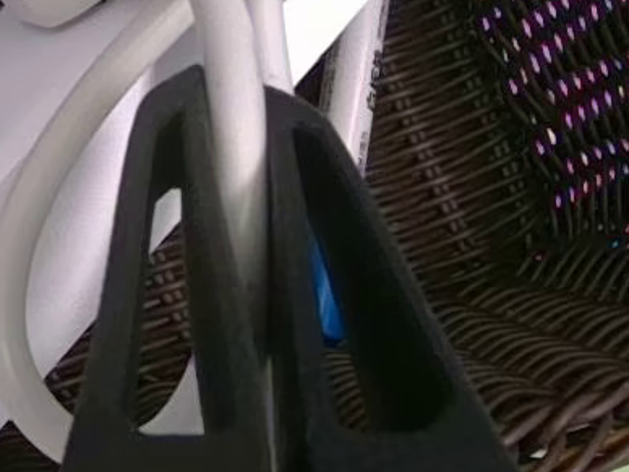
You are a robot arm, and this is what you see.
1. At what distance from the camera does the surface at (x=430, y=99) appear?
0.337 meters
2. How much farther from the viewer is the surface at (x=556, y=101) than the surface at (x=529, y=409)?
0.086 meters
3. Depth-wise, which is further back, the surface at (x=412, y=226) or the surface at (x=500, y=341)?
the surface at (x=412, y=226)
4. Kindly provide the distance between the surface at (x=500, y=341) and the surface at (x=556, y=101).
0.080 meters
